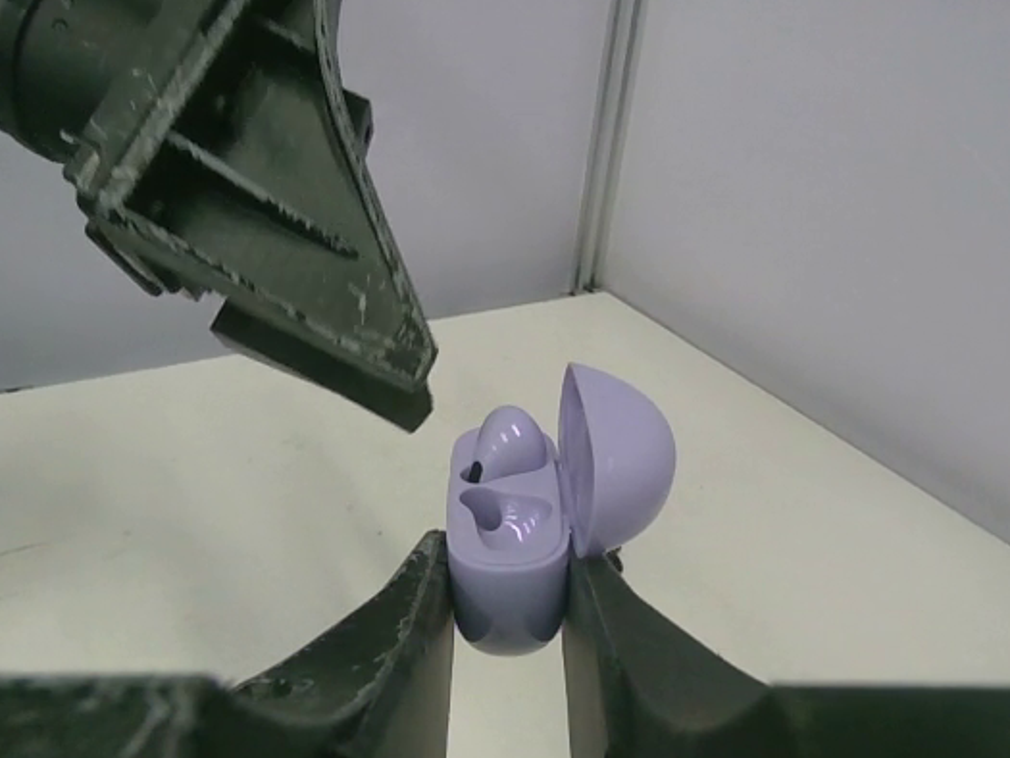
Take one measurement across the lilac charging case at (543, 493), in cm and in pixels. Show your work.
True span ≈ 4.6 cm
Edges: (455, 598), (633, 388)
Span in pixels = sqrt((633 - 455)^2 + (598 - 388)^2) = 275 px
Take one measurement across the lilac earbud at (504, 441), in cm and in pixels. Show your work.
True span ≈ 1.3 cm
Edges: (473, 448), (543, 433)
Span in pixels = sqrt((543 - 473)^2 + (448 - 433)^2) = 72 px
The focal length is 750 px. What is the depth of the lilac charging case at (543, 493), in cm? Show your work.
Depth = focal length * true span / span in pixels = 750 * 4.6 / 275 = 12.5 cm
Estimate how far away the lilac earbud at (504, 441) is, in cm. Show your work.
Depth = focal length * true span / span in pixels = 750 * 1.3 / 72 = 13.5 cm
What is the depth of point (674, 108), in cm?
78.7
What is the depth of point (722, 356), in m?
0.817
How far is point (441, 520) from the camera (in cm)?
53.3
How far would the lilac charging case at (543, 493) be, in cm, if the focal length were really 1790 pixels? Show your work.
Depth = focal length * true span / span in pixels = 1790 * 4.6 / 275 = 29.9 cm
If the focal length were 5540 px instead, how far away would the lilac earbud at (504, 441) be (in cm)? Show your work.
Depth = focal length * true span / span in pixels = 5540 * 1.3 / 72 = 100.0 cm
